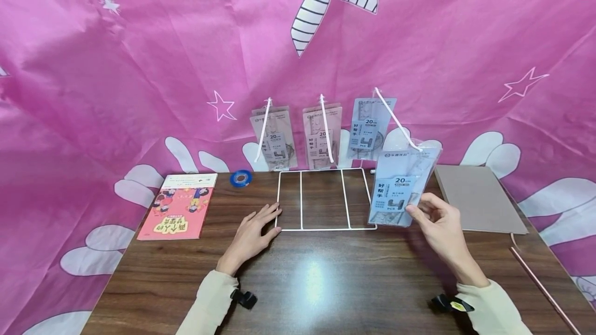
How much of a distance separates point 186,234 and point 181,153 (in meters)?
0.26

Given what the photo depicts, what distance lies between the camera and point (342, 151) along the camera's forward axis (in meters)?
0.61

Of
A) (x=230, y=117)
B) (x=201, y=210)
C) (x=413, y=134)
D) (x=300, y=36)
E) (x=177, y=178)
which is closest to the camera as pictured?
(x=300, y=36)

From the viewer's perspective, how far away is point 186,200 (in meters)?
0.63

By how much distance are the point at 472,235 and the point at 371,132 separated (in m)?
0.36

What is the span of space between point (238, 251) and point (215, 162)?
31.5cm

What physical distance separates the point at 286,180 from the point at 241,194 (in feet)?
0.47

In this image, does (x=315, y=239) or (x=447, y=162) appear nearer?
(x=315, y=239)

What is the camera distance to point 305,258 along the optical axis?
50.3 centimetres

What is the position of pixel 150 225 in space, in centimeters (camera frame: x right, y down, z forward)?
(-38.6, 17.4, 57.9)

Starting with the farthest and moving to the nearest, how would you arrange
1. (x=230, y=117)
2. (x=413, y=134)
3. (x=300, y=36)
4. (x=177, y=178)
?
(x=177, y=178)
(x=413, y=134)
(x=230, y=117)
(x=300, y=36)

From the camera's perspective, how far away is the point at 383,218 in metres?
0.45

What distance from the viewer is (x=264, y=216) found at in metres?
0.54

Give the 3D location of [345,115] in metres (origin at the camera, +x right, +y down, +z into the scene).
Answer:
(0.123, -0.139, 0.512)

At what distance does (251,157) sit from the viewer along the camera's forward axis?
0.63 metres

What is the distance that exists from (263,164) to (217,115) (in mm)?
223

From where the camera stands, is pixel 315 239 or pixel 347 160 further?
pixel 347 160

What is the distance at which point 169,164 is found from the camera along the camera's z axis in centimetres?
66.8

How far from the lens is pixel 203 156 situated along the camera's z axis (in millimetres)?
630

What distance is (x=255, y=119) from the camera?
45.1 centimetres

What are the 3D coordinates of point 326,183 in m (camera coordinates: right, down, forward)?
(0.097, 0.050, 0.635)

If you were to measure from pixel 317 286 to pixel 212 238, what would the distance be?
0.29 metres

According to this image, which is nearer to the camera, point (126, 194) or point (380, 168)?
point (380, 168)
